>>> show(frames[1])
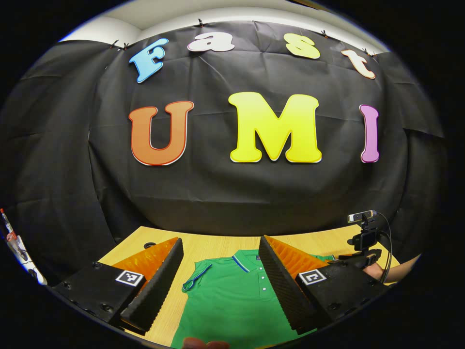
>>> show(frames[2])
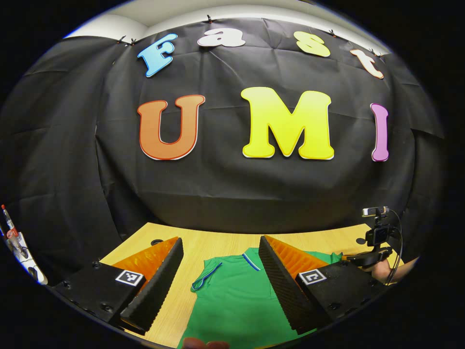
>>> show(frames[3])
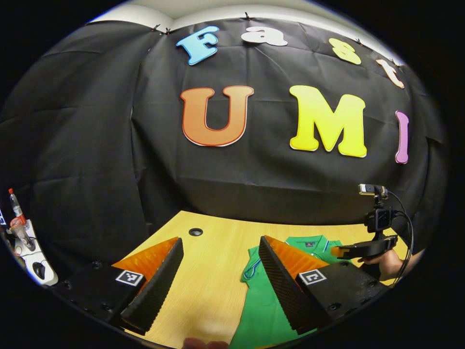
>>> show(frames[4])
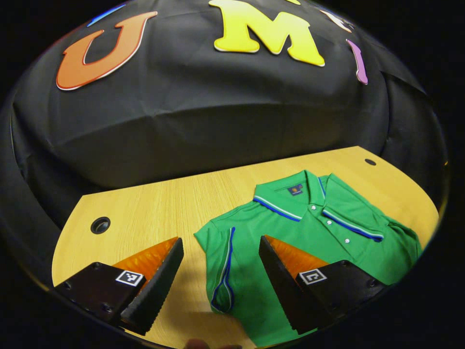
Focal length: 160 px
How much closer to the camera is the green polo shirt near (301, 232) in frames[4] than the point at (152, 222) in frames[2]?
41 centimetres
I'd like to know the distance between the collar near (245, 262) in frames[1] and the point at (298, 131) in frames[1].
53 centimetres
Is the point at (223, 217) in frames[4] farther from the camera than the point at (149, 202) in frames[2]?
no
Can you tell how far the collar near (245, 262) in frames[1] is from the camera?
41 centimetres
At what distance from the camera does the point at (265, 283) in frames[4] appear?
13 centimetres
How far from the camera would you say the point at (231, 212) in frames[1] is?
56 centimetres
